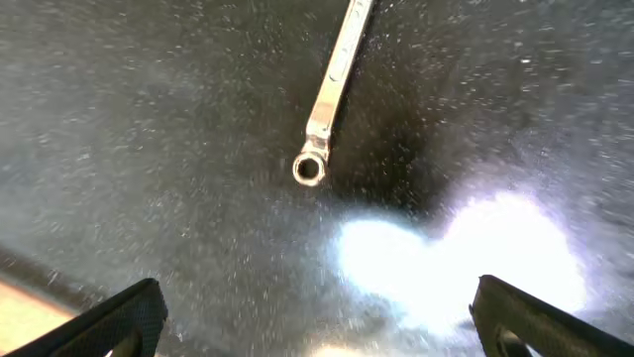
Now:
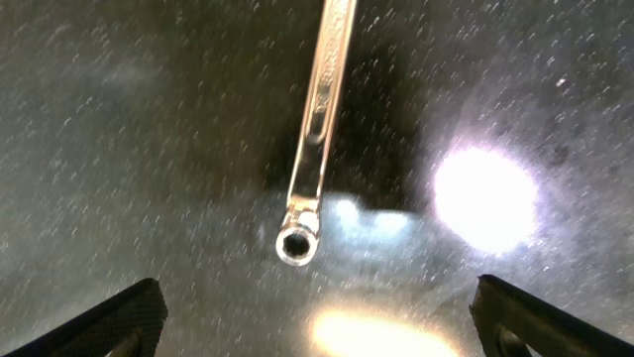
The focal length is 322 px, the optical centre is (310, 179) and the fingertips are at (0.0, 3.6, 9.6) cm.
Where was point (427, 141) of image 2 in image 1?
[420, 99]
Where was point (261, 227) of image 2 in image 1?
[283, 159]
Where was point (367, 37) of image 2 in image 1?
[382, 17]
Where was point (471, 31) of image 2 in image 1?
[458, 18]
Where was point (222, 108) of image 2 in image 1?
[271, 60]
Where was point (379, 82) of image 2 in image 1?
[388, 51]
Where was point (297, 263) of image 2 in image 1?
[307, 184]
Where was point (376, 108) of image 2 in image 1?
[384, 70]
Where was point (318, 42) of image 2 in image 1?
[346, 12]
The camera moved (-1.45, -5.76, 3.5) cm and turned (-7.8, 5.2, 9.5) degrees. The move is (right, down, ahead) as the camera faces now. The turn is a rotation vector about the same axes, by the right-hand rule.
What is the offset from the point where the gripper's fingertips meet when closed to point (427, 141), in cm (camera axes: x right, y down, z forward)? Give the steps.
In image 1: (420, 99)
Lens distortion: small
Corrected for the turn = (420, 99) rotated by (7.8, -5.2, -9.5) degrees = (374, 38)
Shift in y = 38 - 141 = -103 px
Pixels from centre = 38 - 179 = -141 px
Depth = (focal length * move down - pixels from centre * move ahead) / shift = (322 * (-5.76) - (-141) * 3.5) / (-103) = (-1854.72 - (-493.5)) / (-103) = -1361.22 / (-103) = 13.2 cm
Right of the camera = (x - centre x) * depth / focal length = (427 - 310) * 13.2 / 322 = 4.8 cm
Down from the camera = (y - centre y) * depth / focal length = (141 - 179) * 13.2 / 322 = -1.6 cm
Offset = (right, down, depth) - fingertips = (4.8, -1.6, 13.2) - (0.0, 3.6, 9.6) = (4.8, -5.2, 3.6) cm
If I closed now, would that point be between the fingertips? no
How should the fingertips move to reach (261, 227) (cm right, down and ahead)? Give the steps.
In image 1: (283, 159)
Lens distortion: small
Corrected for the turn = (283, 159) rotated by (7.8, -5.2, -9.5) degrees = (246, 121)
Shift in y = 121 - 227 = -106 px
Pixels from centre = 121 - 179 = -58 px
Depth = (focal length * move down - pixels from centre * move ahead) / shift = (322 * (-5.76) - (-58) * 3.5) / (-106) = (-1854.72 - (-203)) / (-106) = -1651.72 / (-106) = 15.6 cm
Right of the camera = (x - centre x) * depth / focal length = (261 - 310) * 15.6 / 322 = -2.4 cm
Down from the camera = (y - centre y) * depth / focal length = (227 - 179) * 15.6 / 322 = 2.3 cm
Offset = (right, down, depth) - fingertips = (-2.4, 2.3, 15.6) - (0.0, 3.6, 9.6) = (-2.4, -1.3, 6.0) cm
If I closed now, would that point be between the fingertips? no
